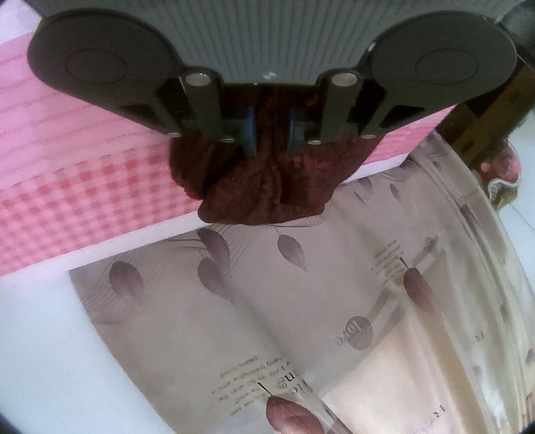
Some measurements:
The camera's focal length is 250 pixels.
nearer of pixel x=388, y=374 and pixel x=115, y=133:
Pixel x=115, y=133
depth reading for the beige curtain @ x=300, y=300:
444 millimetres
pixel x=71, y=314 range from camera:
279 millimetres
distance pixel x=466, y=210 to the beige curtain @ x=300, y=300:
858 millimetres
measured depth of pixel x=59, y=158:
156 millimetres
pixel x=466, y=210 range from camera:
791 millimetres
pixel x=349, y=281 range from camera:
506 millimetres
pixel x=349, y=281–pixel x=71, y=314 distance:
545 millimetres
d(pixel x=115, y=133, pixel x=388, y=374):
631 millimetres
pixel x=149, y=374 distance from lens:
278 millimetres
